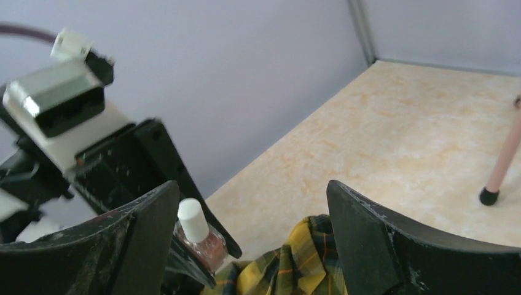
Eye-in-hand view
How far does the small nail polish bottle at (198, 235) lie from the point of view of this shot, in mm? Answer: 178 millimeters
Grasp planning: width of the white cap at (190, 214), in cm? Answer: 1.6 centimeters
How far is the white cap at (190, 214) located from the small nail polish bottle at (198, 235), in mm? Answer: 21 millimeters
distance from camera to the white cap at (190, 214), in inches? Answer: 6.5 inches
